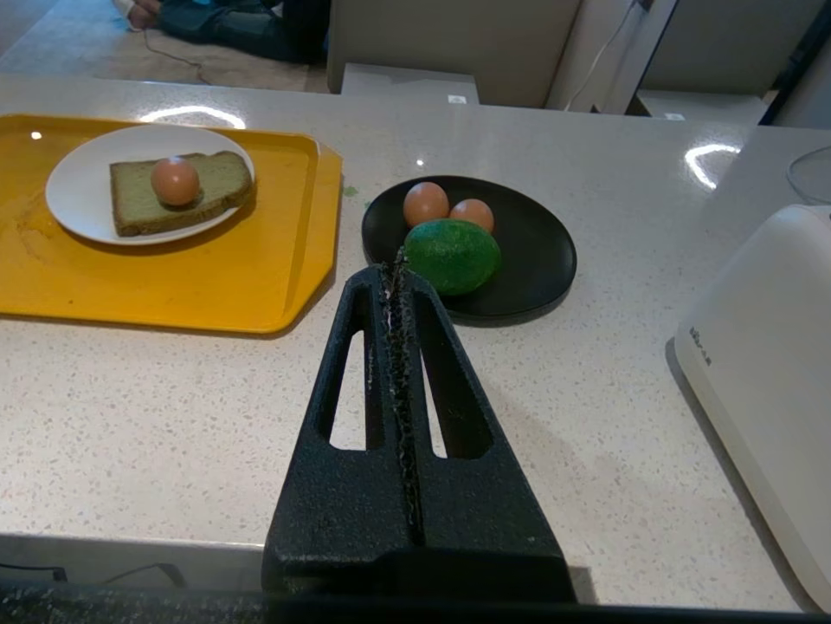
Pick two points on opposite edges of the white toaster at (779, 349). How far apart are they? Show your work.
True span: about 21.0 cm
Edge pixels: (779, 210), (779, 546)
Apparent span = 546 - 210 = 336 px
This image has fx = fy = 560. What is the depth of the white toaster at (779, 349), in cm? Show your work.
Distance = focal length * true span / apparent span = 560 * 21.0 / 336 = 35.0 cm
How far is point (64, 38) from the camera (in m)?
2.712
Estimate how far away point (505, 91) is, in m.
2.119
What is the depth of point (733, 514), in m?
0.379
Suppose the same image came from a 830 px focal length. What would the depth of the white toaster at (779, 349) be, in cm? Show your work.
Distance = focal length * true span / apparent span = 830 * 21.0 / 336 = 51.9 cm
